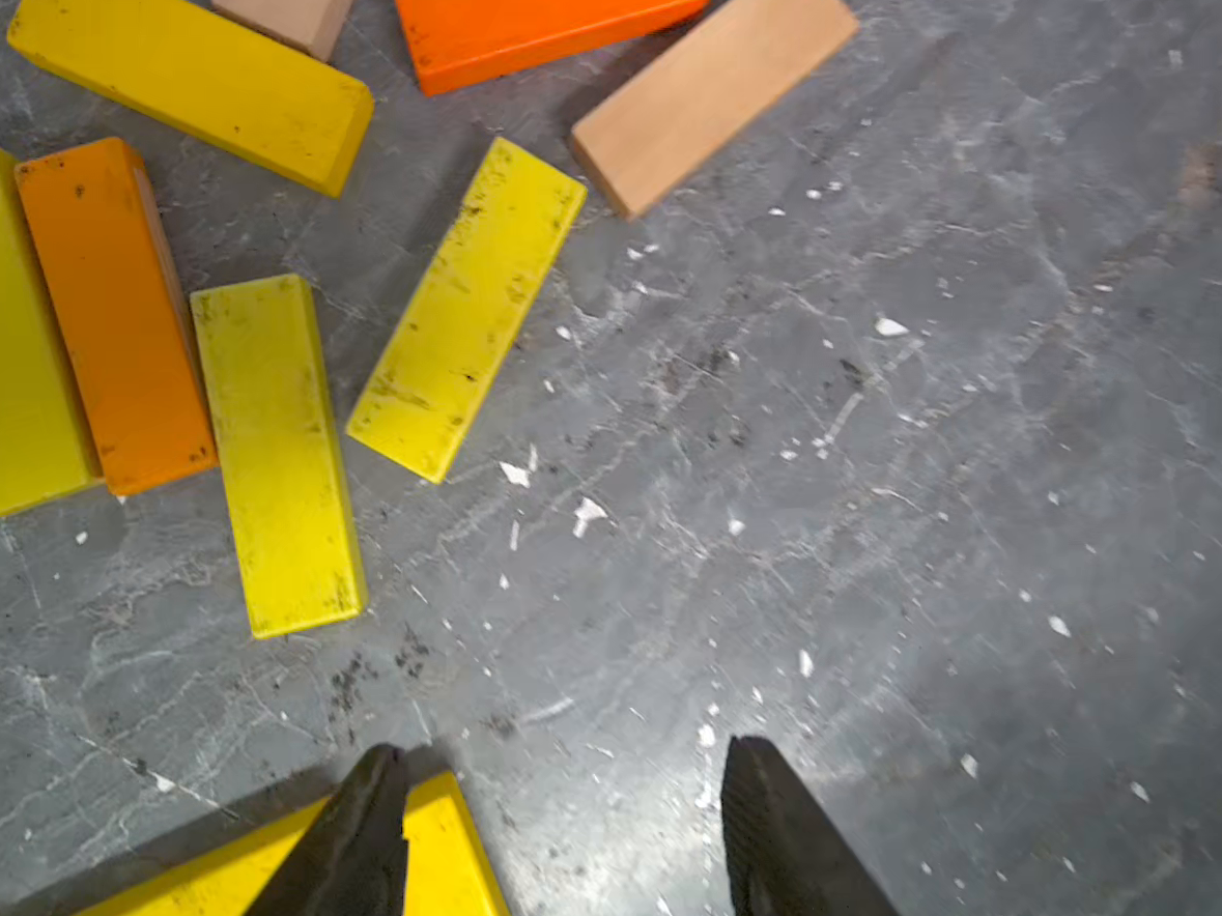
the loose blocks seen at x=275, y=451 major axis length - 89 mm
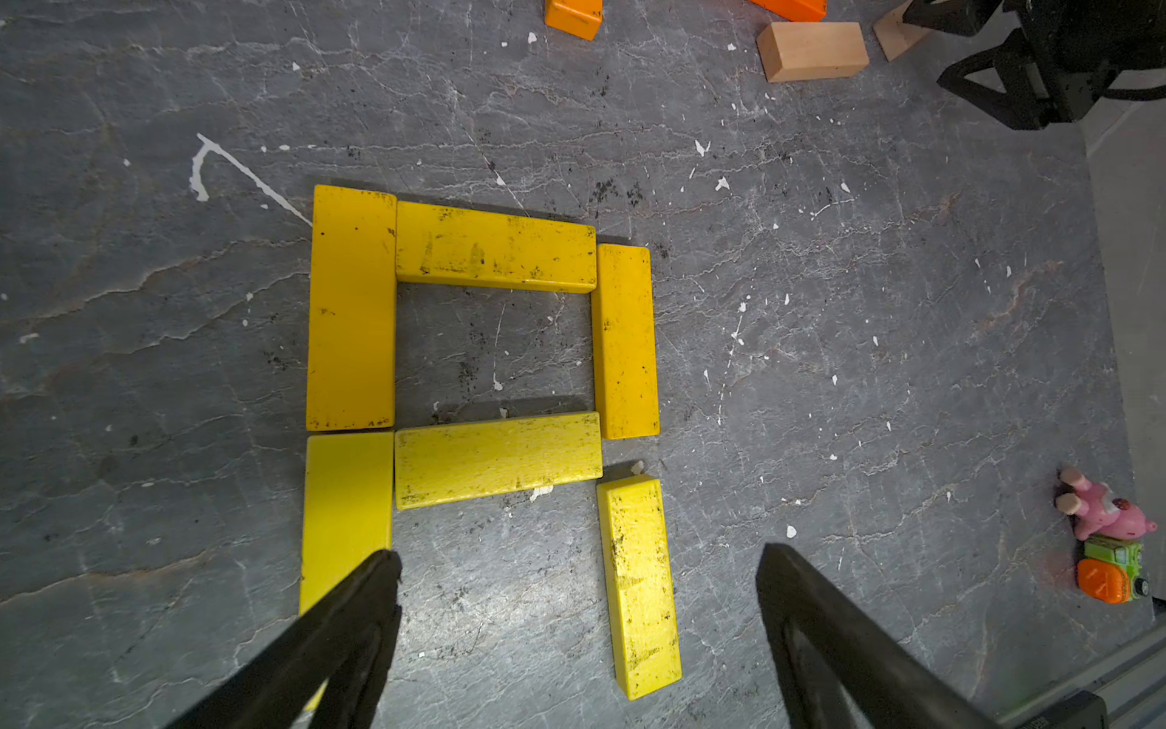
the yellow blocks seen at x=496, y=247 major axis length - 89 mm
